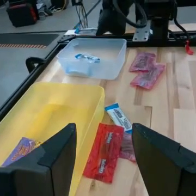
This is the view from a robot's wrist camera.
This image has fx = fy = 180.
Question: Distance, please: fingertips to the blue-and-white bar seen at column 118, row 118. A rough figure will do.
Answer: 27 cm

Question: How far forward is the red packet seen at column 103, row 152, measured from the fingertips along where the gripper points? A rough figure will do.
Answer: 17 cm

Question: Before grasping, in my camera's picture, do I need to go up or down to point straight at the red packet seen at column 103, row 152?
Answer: Down

